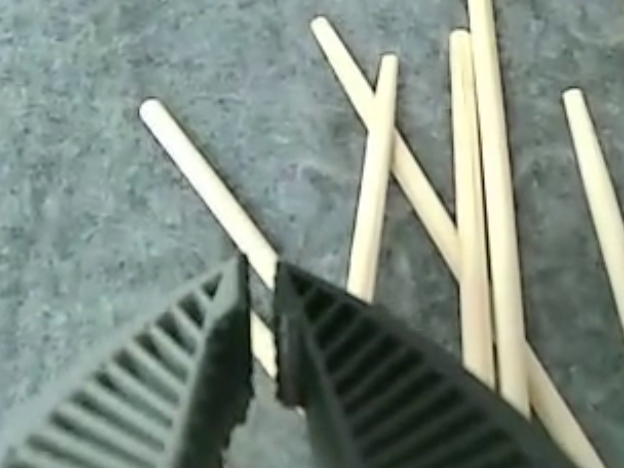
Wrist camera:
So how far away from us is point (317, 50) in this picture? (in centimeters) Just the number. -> 22.2
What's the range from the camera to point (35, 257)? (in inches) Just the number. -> 8.2
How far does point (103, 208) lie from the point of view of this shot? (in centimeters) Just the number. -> 21.2
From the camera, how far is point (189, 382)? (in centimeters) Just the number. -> 10.4
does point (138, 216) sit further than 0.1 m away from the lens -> Yes.
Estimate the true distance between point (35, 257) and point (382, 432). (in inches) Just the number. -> 5.2
